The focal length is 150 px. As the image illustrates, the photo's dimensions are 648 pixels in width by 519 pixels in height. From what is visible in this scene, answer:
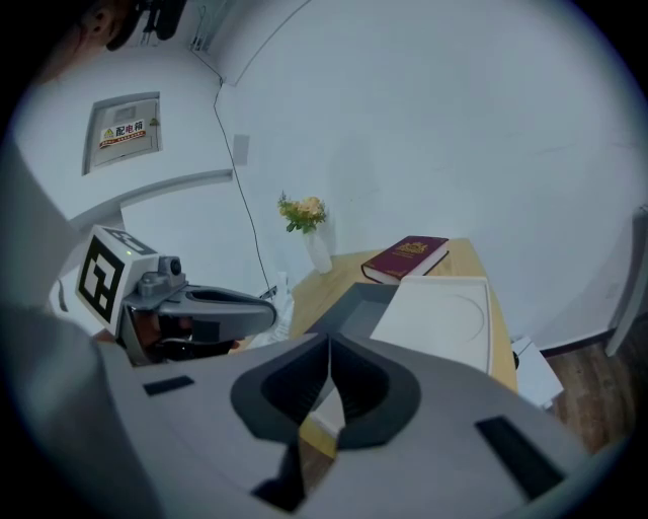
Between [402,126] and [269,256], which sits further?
[269,256]

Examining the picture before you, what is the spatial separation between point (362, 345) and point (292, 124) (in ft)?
2.830

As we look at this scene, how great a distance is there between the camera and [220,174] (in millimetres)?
768

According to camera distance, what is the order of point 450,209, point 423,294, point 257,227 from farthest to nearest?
1. point 257,227
2. point 450,209
3. point 423,294

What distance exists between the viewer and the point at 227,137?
742mm

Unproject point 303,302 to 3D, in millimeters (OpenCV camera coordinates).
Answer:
(-72, 141, 467)

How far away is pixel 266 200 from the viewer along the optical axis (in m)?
0.865

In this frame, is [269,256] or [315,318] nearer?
[315,318]

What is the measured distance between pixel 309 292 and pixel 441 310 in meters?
0.406

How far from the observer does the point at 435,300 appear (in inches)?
7.18

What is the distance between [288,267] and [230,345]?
878mm

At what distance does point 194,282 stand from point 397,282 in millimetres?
915

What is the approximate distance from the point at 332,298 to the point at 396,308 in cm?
23.8

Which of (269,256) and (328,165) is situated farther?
(269,256)

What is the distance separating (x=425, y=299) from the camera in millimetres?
194

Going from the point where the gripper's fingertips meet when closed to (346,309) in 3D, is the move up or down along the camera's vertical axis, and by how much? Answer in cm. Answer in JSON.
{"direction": "down", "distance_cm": 6.1}

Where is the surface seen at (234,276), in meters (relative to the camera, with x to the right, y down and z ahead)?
(-0.539, 0.108, 0.818)

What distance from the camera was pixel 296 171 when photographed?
67.5 centimetres

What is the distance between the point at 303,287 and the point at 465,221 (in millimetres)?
605

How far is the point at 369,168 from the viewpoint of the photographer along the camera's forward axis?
0.499 metres

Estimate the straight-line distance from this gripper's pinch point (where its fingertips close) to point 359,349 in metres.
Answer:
0.040

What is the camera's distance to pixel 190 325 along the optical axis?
0.091 metres

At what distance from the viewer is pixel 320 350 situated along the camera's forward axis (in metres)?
0.090

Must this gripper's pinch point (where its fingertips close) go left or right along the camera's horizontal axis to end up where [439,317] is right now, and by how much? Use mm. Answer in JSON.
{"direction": "right", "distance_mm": 148}

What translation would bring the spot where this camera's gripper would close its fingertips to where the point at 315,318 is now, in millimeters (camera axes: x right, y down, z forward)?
(-20, 101, 264)

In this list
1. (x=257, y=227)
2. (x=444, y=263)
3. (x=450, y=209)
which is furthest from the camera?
(x=257, y=227)

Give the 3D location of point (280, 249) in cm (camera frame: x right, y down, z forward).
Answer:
(-29.2, -5.2, 96.5)
